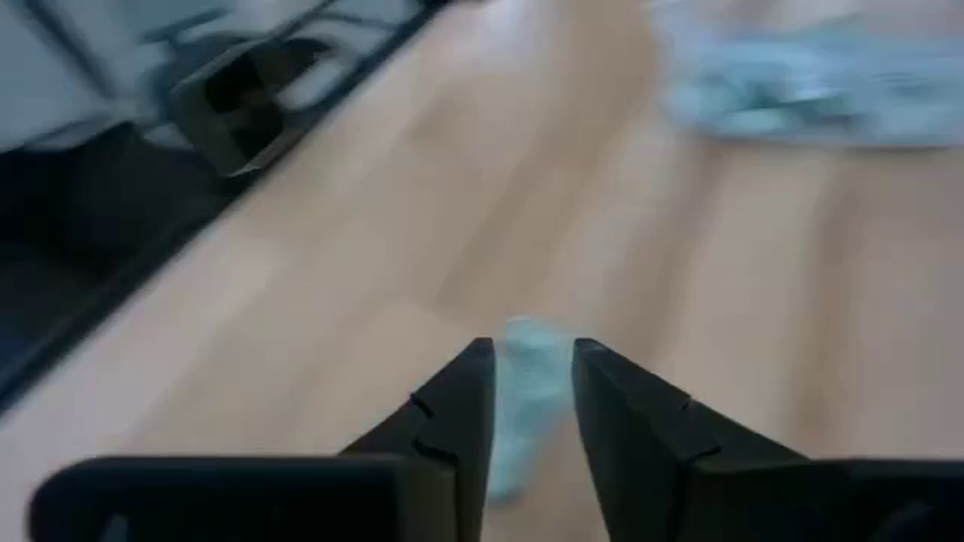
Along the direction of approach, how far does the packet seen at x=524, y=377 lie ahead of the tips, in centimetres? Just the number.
3.6
